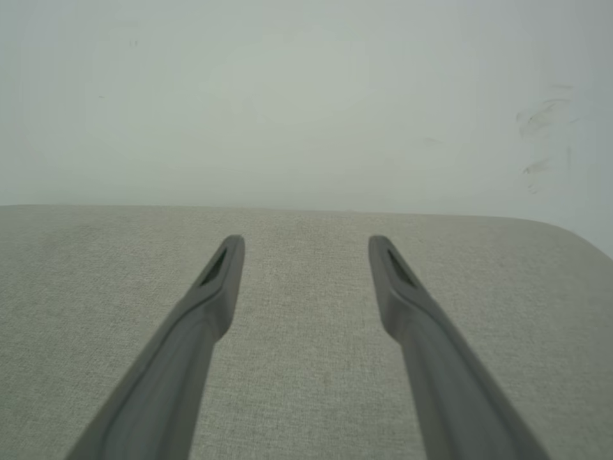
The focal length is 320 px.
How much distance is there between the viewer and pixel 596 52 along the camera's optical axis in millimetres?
488

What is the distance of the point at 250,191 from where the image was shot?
67.1 centimetres

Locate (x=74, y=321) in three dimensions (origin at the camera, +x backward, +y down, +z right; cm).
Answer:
(-28.0, 8.4, -21.5)

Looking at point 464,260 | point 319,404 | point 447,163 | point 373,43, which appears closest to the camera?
point 319,404

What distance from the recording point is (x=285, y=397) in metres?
0.218

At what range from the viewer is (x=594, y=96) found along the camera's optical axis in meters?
0.519

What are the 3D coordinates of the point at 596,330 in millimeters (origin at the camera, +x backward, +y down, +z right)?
(-270, 90, 259)

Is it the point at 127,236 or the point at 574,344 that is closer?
the point at 574,344

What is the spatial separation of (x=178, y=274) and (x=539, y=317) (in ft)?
1.175

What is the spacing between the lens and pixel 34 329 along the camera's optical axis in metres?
0.271

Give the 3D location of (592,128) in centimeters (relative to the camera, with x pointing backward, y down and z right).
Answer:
(-54.3, -18.3, 51.6)

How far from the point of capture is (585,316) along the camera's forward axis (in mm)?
285

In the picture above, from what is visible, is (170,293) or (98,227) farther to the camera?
(98,227)

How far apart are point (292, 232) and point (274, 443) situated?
256 millimetres

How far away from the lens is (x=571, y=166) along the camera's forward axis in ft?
1.899

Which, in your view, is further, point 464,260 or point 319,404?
point 464,260

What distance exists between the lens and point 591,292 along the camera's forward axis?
313 mm

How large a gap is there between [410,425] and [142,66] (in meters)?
0.681

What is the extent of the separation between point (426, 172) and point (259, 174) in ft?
1.109

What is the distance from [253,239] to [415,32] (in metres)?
0.432

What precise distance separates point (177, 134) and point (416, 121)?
0.467 m

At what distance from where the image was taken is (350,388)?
0.737 ft

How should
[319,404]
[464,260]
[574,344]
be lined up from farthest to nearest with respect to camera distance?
[464,260], [574,344], [319,404]
